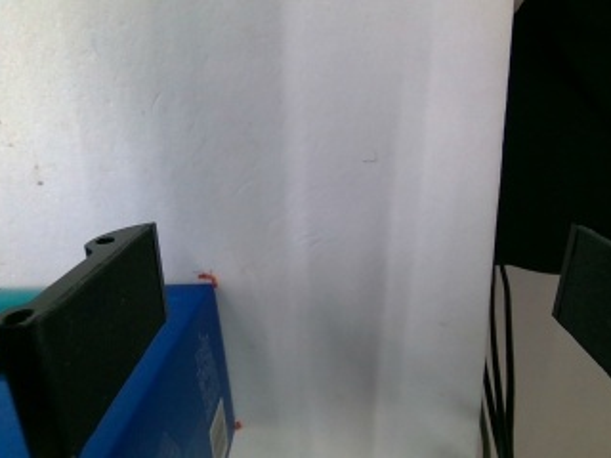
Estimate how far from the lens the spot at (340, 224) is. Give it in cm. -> 20.1 centimetres.
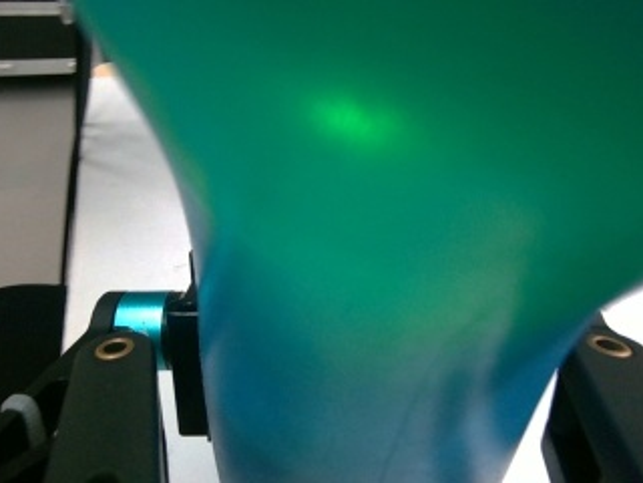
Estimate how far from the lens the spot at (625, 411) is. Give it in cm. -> 6.0 centimetres.
